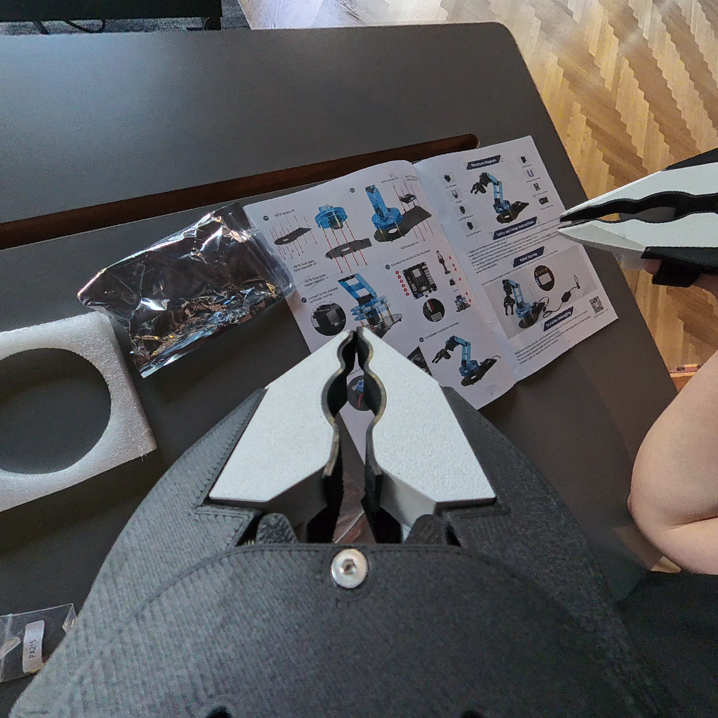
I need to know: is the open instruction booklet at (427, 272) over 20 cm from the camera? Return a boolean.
True
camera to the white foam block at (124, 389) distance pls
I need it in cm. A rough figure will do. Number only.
23
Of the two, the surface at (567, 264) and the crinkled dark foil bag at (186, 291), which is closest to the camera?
crinkled dark foil bag at (186, 291)
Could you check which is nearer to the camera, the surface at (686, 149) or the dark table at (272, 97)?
dark table at (272, 97)
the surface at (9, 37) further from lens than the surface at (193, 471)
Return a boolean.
True
